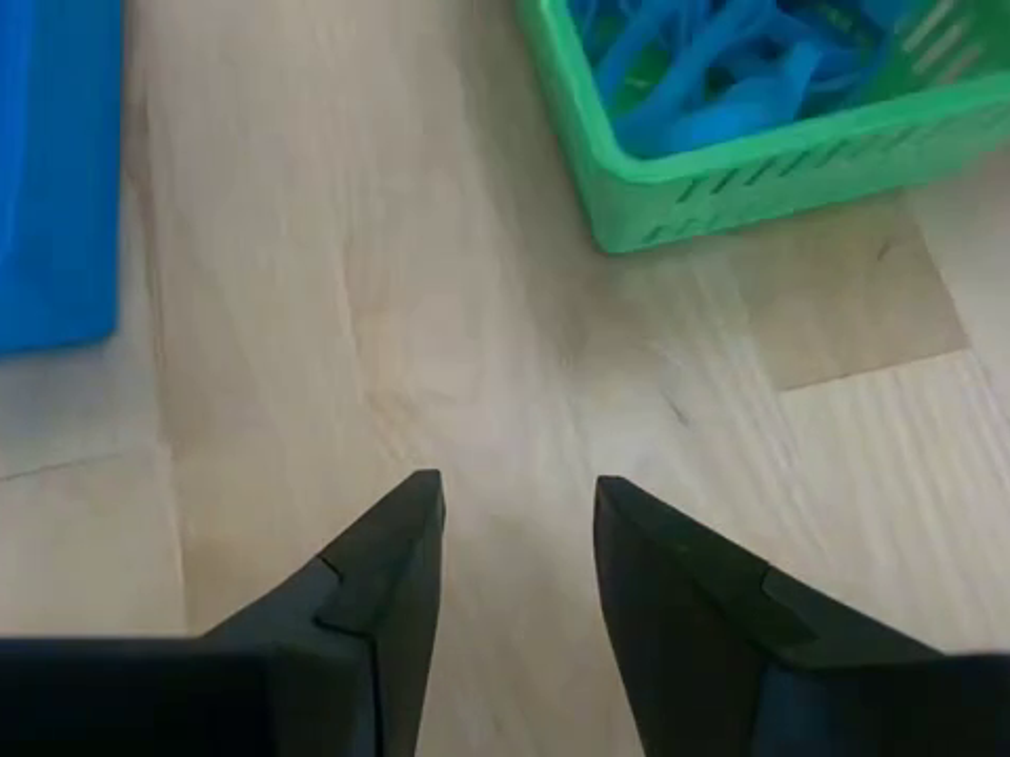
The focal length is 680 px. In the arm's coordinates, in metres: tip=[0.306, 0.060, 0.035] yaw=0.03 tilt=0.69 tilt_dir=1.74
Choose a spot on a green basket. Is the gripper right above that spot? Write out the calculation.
Green basket: at (992, 87)
Where the gripper would land: (526, 521)
Gap right in the picture: about 0.081 m
Gap up in the picture: about 0.067 m
Picture right, in the arm's axes = (cos(yaw), sin(yaw)) = (cos(0.03), sin(0.03)) = (1.000, 0.030)
Picture up, in the arm's axes = (-sin(yaw), cos(yaw)) = (-0.030, 1.000)
Move = gap right * picture right + gap up * picture up = 0.081 * (1.000, 0.030) + 0.067 * (-0.030, 1.000) = (0.079, 0.069) m
Target = tip + move = (0.306, 0.060) + (0.079, 0.069) = (0.385, 0.129) m
Distance to move = sqrt(0.079^2 + 0.069^2) = 0.105 m
Lined up (within 0.02 m)? 0.105 >= 0.02, so no
